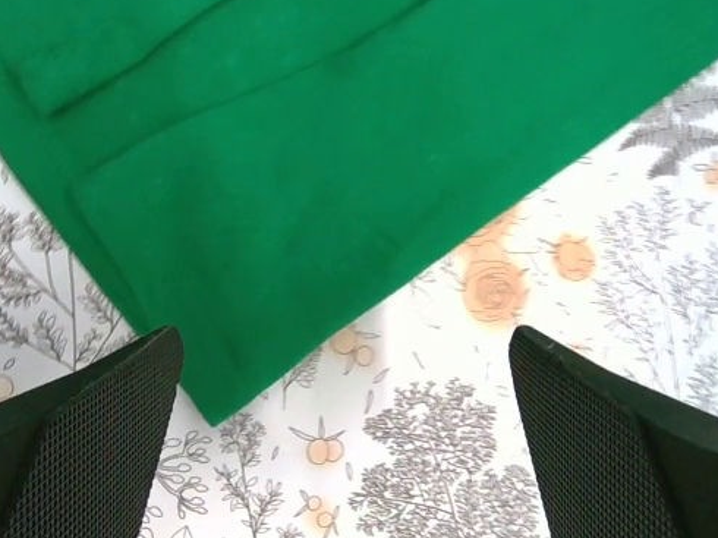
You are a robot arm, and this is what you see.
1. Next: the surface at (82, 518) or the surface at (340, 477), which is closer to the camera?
The surface at (82, 518).
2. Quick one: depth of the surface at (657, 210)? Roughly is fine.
10 inches.
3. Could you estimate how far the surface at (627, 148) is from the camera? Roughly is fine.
10 inches.
